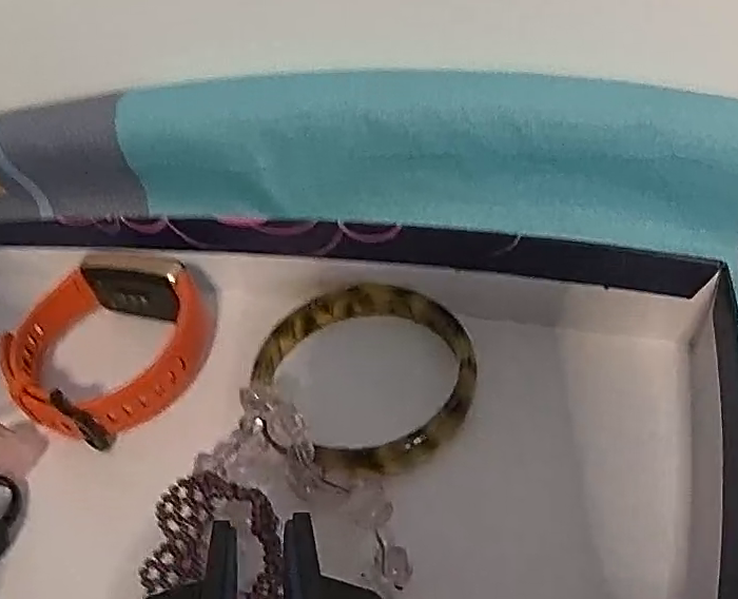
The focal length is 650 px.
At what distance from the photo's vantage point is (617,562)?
132mm

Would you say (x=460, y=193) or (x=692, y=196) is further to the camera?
(x=460, y=193)

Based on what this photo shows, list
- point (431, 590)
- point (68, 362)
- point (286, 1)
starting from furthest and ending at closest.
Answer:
point (286, 1)
point (68, 362)
point (431, 590)

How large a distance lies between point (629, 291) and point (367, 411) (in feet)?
0.258

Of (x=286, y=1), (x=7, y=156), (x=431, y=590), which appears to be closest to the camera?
(x=431, y=590)

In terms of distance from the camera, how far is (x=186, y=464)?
165mm

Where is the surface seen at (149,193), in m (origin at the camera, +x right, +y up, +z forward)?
(-0.096, 0.049, 0.275)

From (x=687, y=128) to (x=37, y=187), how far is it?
0.958 ft

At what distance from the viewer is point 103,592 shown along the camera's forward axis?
0.140 m

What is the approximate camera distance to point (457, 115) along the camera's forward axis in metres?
0.218

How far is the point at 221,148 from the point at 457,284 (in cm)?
12.0

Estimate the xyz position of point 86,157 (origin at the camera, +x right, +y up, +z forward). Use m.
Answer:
(-0.125, 0.068, 0.270)

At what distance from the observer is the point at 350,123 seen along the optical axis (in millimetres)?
230

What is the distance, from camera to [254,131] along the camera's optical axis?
0.242m

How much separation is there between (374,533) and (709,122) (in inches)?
6.65

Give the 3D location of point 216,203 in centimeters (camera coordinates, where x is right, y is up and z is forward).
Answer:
(-6.3, 4.2, 26.7)

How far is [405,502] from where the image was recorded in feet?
0.490

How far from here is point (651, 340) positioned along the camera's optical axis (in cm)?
17.1

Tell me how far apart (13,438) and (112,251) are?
6.9 centimetres

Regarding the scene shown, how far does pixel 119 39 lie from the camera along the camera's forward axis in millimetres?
251

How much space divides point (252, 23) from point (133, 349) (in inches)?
5.25

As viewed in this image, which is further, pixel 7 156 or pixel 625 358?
pixel 7 156
